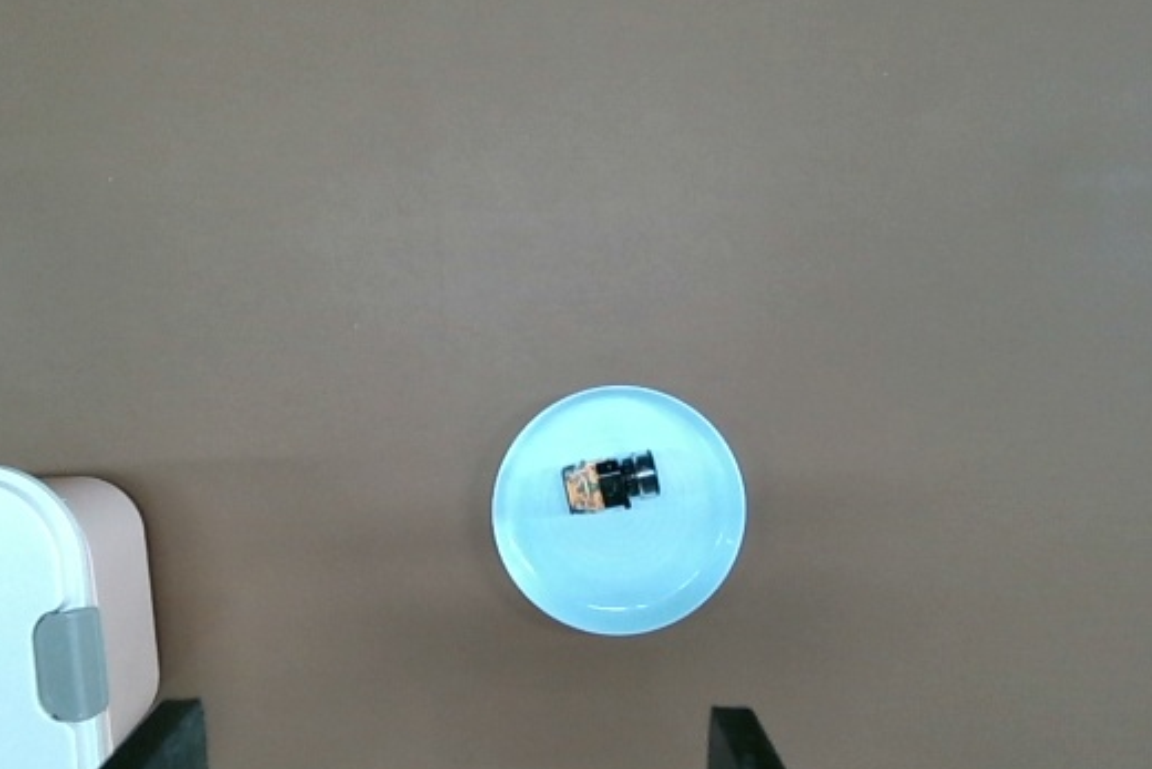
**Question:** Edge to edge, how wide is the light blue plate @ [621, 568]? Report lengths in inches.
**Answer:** 7.2

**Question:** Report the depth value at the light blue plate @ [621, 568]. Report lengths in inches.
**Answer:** 25.3

